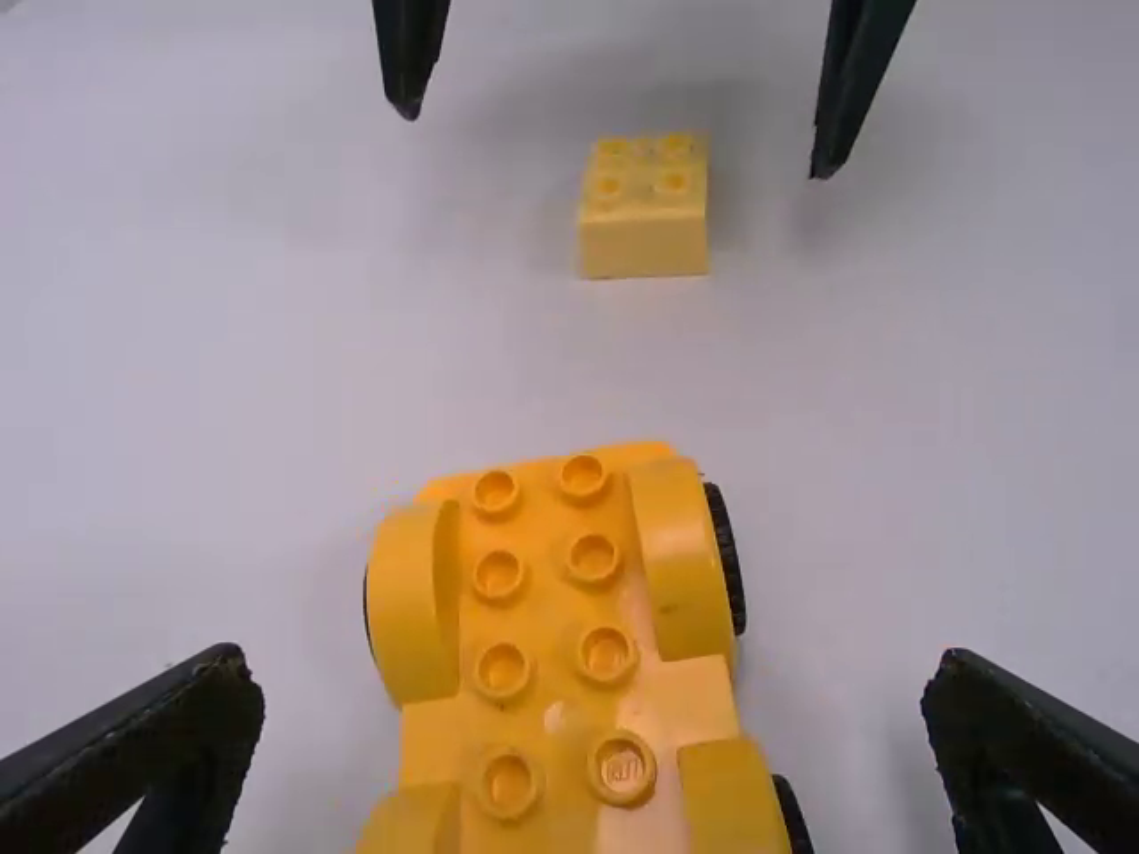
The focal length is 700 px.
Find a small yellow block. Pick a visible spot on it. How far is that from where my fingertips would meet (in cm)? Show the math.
Where the fingertips would meet: pixel (588, 685), depth ≈ 9.5 cm
Small yellow block: pixel (643, 214), depth ≈ 17.0 cm
Forward = object depth − fingertip depth = 17.0 − 9.5 = 7.5 cm
Right of the fingertips ≈ 1.4 cm
Down from the fingertips ≈ -8.8 cm
Distance = √(forward² + right² + down²) = √(7.5² + 1.4² + (-8.8)²) = 11.6 cm
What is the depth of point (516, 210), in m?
0.21
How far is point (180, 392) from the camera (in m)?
0.19
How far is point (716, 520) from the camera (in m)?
0.11
